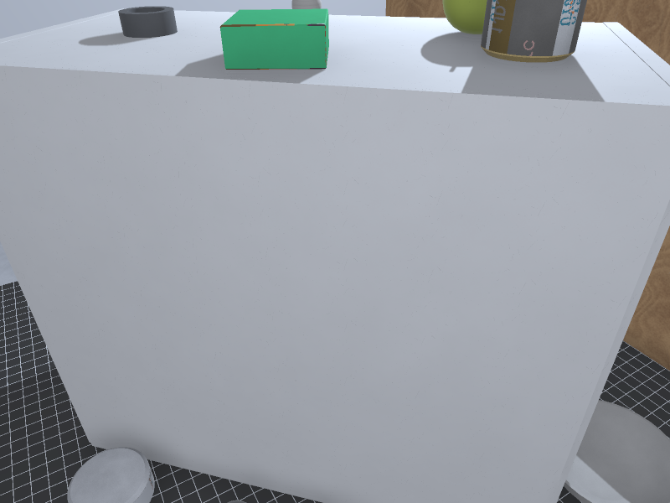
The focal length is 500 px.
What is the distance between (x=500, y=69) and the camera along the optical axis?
1.102 ft

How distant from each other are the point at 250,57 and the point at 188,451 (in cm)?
44.5

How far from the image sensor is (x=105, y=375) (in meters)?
0.538

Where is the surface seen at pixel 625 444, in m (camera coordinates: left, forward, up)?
(-0.347, 0.603, -0.231)

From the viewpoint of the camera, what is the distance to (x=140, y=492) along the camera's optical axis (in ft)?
1.777

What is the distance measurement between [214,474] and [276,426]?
0.467 feet

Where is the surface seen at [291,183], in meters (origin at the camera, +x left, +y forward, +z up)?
(0.031, 0.352, 0.048)

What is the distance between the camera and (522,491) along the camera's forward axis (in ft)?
1.530

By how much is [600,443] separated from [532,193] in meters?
0.452

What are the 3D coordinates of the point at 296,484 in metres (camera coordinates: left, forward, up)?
(0.043, 0.558, -0.258)

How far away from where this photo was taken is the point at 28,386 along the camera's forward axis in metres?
0.710

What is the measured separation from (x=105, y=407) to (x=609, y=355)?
20.15 inches

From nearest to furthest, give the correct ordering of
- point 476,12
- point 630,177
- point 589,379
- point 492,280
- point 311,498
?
point 630,177 → point 492,280 → point 589,379 → point 476,12 → point 311,498

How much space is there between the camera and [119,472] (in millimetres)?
559

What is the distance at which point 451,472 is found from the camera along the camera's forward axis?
477mm

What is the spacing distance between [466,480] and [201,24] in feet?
1.666

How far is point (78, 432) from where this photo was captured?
2.116 ft

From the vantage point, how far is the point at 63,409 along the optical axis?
67.5 centimetres

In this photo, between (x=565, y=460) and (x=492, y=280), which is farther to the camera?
(x=565, y=460)

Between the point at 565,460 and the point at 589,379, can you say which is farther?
the point at 565,460

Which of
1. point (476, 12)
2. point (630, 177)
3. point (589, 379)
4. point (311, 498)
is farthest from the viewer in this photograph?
point (311, 498)

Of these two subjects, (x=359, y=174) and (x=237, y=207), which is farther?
(x=237, y=207)

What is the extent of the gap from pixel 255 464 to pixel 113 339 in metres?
0.206
